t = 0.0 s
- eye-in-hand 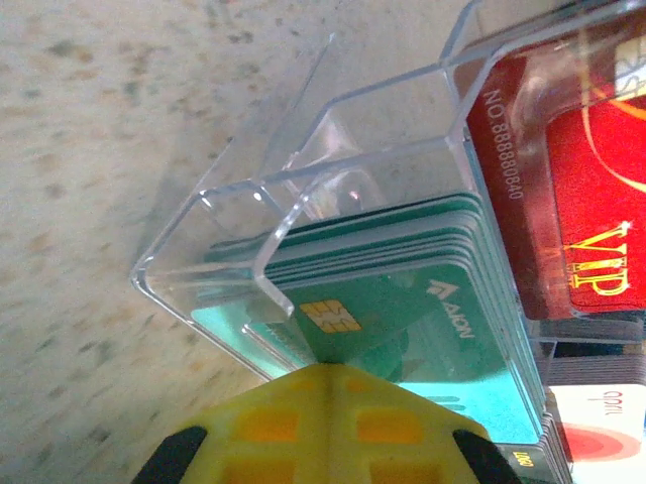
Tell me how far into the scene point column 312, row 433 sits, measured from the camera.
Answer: 6.3 cm.
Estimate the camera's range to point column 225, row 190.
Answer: 8.8 cm.
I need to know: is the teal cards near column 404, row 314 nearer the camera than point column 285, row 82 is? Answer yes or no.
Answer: Yes.
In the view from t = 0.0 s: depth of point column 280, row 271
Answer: 7.5 cm.
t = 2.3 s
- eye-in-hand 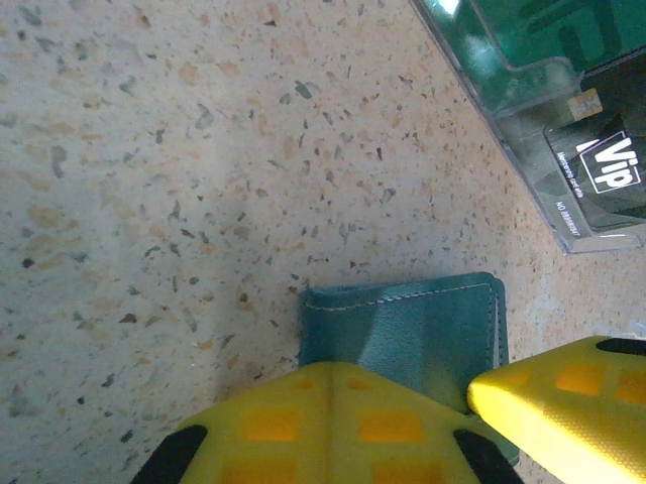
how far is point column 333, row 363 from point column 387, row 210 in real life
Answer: 4.7 cm.
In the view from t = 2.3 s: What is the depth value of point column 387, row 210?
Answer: 11.4 cm.
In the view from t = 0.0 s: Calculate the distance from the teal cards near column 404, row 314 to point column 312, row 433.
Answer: 2.6 cm.
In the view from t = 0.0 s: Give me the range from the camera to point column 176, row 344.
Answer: 8.1 cm.
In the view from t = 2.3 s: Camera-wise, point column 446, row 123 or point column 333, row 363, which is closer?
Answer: Point column 333, row 363.
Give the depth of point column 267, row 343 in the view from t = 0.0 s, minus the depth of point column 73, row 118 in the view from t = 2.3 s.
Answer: 2.1 cm.
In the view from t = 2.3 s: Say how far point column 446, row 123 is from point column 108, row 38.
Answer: 10.2 cm.
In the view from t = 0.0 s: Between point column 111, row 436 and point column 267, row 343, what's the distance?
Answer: 3.3 cm.
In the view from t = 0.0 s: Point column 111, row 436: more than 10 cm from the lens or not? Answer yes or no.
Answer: No.
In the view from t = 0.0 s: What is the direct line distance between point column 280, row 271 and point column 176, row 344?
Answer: 2.8 cm.
